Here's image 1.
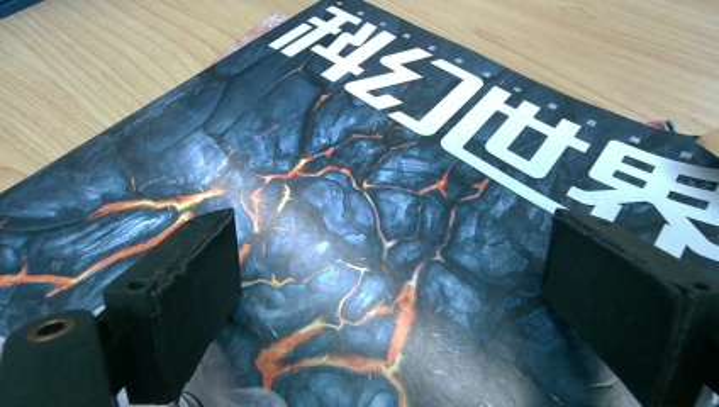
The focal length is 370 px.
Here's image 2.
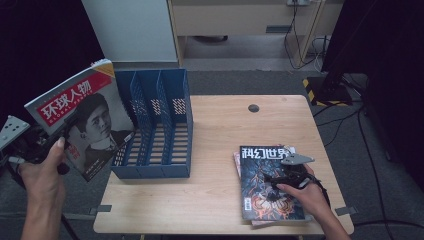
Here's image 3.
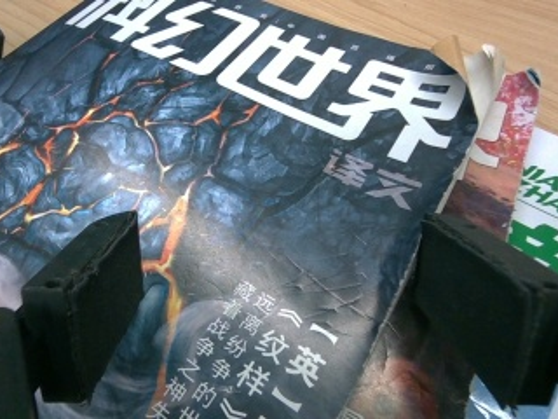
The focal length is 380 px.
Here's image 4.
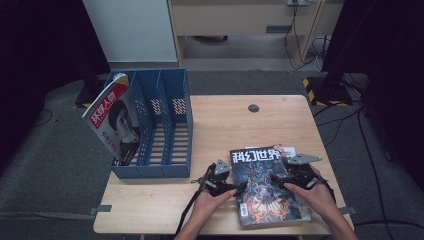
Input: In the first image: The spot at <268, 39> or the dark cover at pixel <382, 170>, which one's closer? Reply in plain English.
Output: Should be the dark cover at pixel <382, 170>.
